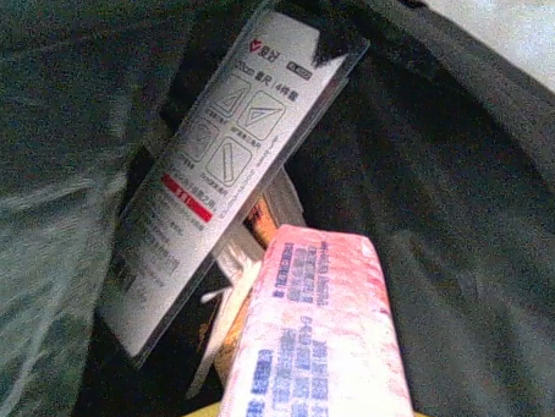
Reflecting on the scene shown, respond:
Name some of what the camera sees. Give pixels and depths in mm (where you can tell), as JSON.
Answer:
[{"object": "white-and-grey printed retail card", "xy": [223, 175]}, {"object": "soft pink-and-white wrapped packet", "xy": [314, 358], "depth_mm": 72}]

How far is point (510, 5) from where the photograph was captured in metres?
0.292

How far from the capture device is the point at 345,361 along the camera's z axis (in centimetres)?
7.2

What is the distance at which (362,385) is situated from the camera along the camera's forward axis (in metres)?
0.067

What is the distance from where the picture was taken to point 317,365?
71 mm

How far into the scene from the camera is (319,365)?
71 mm
